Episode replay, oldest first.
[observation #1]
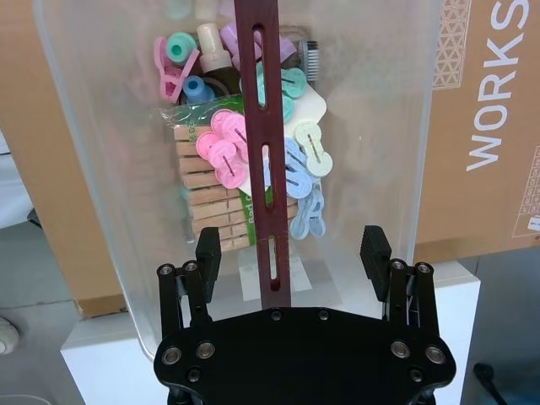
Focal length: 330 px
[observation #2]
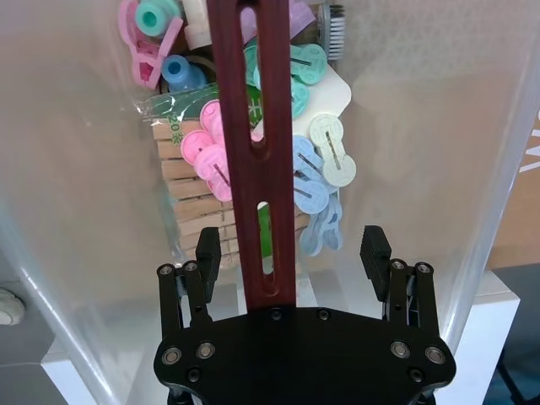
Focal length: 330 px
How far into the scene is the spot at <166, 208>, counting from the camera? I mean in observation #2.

Depth: 295 mm.

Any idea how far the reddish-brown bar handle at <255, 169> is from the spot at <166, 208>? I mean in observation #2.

It's about 207 mm.

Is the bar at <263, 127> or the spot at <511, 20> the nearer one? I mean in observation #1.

The bar at <263, 127> is nearer.

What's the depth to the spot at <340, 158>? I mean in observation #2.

Around 242 mm.

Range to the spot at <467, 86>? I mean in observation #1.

Approximately 341 mm.

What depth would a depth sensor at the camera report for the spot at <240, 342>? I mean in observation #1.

The camera is 113 mm from the spot at <240, 342>.

